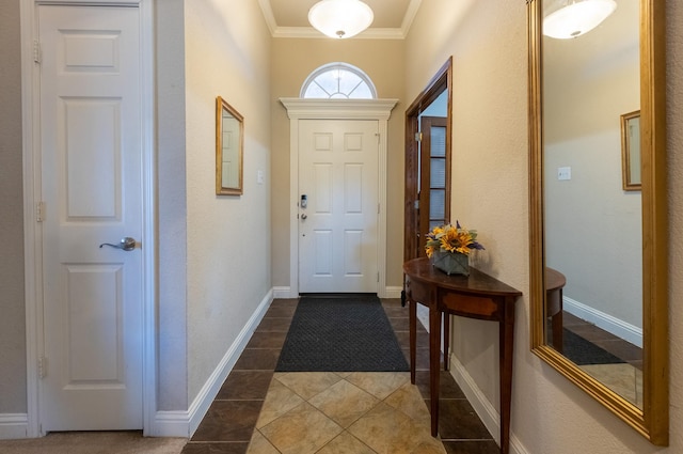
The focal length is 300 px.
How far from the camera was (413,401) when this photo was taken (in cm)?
174

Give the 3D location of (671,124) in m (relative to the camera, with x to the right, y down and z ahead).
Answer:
(0.77, -0.24, 0.70)

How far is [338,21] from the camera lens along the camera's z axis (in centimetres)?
206

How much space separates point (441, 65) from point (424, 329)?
7.02 ft

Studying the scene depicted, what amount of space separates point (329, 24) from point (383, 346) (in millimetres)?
2403

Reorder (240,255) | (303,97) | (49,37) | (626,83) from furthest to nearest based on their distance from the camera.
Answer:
(303,97) → (240,255) → (49,37) → (626,83)

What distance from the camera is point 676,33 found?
698 millimetres

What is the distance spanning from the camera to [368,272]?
140 inches

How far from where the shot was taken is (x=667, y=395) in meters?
0.71

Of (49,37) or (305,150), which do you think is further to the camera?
(305,150)

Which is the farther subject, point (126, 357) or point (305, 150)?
point (305, 150)

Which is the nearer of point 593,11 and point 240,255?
point 593,11

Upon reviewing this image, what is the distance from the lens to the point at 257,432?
4.95 feet

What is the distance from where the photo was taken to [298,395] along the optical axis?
5.87 feet

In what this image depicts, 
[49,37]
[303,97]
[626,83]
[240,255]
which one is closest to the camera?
[626,83]

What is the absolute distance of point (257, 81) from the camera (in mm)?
2811

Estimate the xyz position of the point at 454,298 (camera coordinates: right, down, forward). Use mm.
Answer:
(502, 319, 1341)

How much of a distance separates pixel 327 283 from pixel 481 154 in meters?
2.41

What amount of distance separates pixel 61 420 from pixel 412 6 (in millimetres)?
3965

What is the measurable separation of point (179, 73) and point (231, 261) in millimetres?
1198

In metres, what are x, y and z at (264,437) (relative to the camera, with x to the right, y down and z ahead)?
(-0.38, 1.03, 1.48)

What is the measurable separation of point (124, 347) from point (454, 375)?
1900 millimetres

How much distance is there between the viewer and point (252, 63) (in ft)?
8.52
